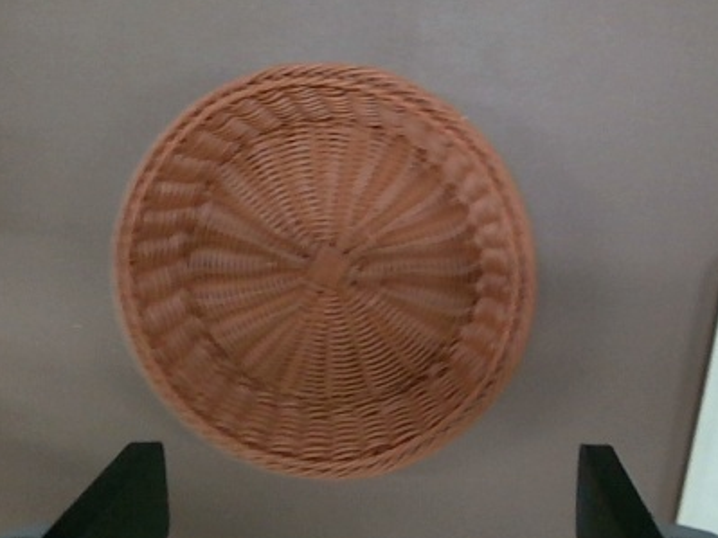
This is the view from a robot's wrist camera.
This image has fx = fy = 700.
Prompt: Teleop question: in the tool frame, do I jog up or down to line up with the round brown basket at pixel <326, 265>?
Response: Move the gripper down.

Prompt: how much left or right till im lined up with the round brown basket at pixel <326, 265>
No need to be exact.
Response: 6 cm to the left, approximately.

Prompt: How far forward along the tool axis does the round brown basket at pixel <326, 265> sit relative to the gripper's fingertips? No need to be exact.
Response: I'd say 36 cm.

